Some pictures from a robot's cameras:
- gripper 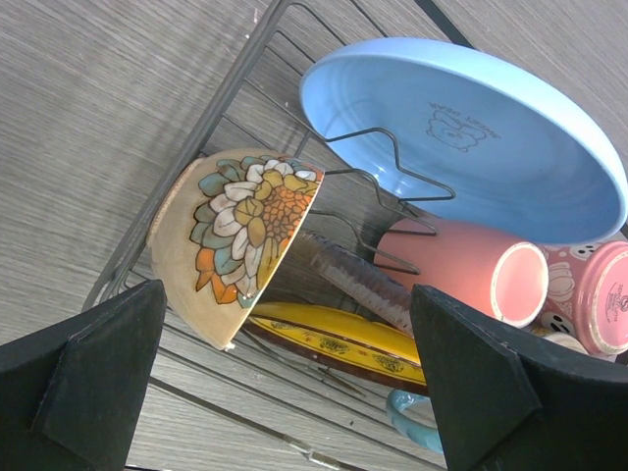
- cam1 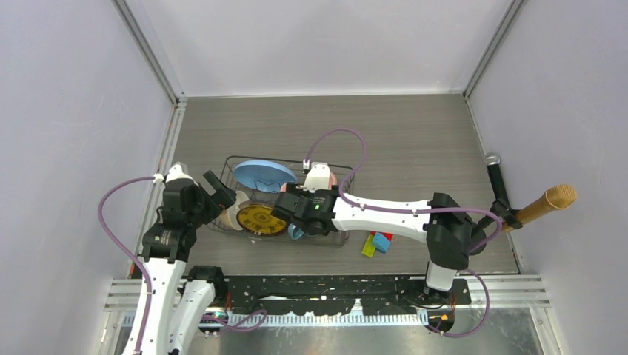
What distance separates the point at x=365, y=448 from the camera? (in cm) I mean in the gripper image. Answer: I'd say 39 cm.
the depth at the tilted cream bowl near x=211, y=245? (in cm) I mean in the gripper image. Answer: About 18 cm.
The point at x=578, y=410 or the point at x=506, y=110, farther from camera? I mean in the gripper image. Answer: the point at x=506, y=110
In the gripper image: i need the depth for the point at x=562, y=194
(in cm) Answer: Around 26 cm.
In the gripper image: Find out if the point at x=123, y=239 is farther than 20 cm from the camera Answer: yes
